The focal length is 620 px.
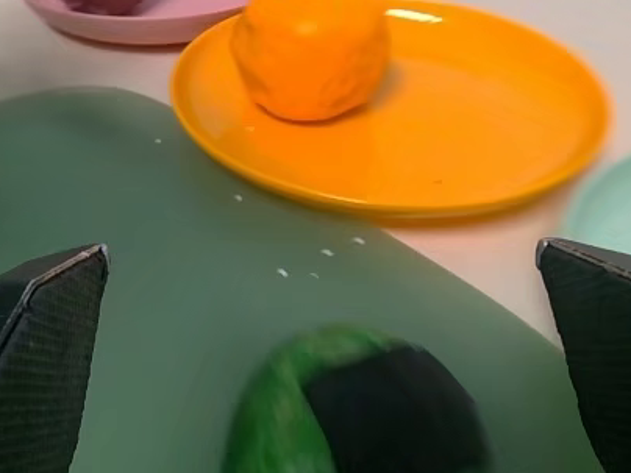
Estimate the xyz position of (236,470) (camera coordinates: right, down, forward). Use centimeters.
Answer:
(-1.5, 4.4, 11.5)

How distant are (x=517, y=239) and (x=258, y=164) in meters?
0.10

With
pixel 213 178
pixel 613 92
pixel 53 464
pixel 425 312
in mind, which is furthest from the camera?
pixel 613 92

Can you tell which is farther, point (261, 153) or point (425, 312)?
point (261, 153)

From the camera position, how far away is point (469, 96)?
0.30 meters

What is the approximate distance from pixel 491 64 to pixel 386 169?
0.354ft

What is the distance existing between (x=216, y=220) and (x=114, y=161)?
0.197 ft

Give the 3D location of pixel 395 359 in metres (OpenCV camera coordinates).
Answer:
(0.016, 0.024, 0.125)

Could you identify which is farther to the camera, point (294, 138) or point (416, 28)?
point (416, 28)

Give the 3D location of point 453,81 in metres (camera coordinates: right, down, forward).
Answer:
(0.068, -0.077, 0.312)

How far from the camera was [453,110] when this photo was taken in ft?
0.96

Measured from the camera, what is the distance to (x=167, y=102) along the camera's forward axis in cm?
29.8

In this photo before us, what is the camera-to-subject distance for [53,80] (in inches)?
12.26

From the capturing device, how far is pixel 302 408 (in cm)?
11.6

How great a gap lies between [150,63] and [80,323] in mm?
275

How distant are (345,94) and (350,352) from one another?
16.4 centimetres

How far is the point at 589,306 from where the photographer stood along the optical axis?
88 mm

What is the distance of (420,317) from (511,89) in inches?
6.14

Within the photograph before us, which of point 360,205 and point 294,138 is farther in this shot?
point 294,138

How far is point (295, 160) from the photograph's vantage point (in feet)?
0.85

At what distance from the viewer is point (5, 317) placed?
66mm

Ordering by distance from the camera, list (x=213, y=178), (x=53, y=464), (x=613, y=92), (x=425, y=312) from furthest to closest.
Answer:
(x=613, y=92), (x=213, y=178), (x=425, y=312), (x=53, y=464)

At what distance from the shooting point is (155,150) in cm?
26.3
